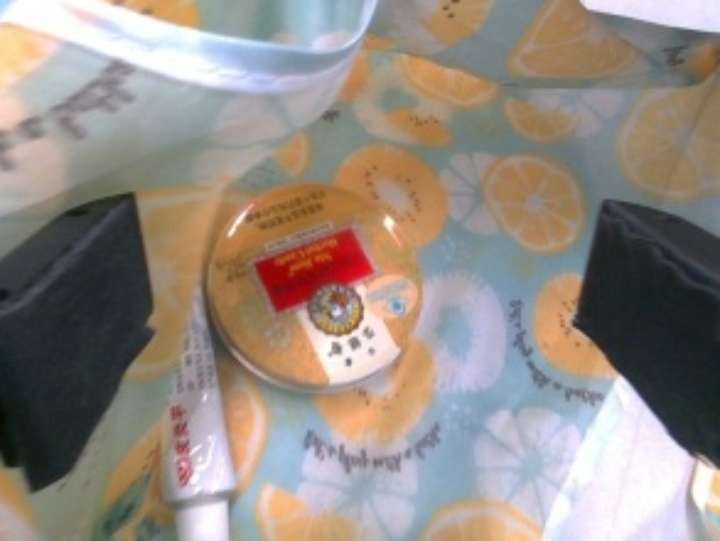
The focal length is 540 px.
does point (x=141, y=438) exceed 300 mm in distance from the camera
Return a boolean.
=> false
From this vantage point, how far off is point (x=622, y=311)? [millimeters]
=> 90 mm.
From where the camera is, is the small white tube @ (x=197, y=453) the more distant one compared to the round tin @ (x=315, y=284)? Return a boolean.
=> false
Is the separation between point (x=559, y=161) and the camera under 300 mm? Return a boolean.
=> true
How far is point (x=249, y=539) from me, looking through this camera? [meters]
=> 0.158 m.
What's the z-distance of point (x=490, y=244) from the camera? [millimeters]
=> It's 224 mm away.
